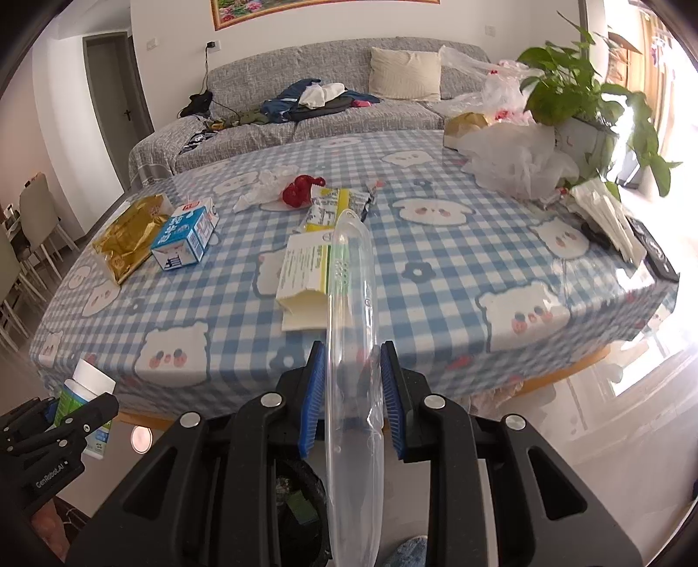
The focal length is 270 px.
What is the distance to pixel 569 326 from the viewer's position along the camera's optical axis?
21.1cm

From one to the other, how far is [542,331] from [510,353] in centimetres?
3.8

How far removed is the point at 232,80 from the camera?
1.22 meters

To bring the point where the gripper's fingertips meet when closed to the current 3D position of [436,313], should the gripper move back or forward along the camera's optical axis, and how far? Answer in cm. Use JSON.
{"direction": "forward", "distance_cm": 9.4}

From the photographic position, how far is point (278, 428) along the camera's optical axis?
6.8 centimetres

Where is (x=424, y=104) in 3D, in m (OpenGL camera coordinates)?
(0.370, 0.966, -1.177)

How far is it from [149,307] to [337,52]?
69.49 inches

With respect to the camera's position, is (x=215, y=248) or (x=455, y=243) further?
(x=215, y=248)

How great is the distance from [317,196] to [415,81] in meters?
1.44

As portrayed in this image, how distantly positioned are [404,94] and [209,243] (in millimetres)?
1482

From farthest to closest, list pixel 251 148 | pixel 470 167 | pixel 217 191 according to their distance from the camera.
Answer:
pixel 251 148 > pixel 217 191 > pixel 470 167

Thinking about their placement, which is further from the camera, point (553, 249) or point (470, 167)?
point (470, 167)

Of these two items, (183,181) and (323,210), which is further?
(183,181)

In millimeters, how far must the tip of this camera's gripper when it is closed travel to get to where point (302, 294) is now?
105

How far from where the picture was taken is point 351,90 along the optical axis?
1321mm

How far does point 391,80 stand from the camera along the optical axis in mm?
1231

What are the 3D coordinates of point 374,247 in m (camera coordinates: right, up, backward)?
(0.021, 0.039, -0.288)

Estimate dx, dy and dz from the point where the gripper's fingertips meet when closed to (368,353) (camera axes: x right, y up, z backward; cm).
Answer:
(0.6, 0.0, -1.0)

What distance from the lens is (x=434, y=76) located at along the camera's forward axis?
1219mm

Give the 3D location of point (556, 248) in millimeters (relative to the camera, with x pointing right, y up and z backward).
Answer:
(251, 44, -267)

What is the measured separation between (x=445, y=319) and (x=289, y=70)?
5.801 feet

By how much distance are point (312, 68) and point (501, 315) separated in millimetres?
1753

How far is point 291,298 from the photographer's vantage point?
21.9 centimetres

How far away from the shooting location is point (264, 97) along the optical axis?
1.30 metres

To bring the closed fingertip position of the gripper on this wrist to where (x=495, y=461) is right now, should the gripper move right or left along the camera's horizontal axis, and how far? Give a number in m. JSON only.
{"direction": "right", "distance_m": 0.040}

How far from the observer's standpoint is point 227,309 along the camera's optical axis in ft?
0.81

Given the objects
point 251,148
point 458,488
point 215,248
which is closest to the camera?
point 458,488
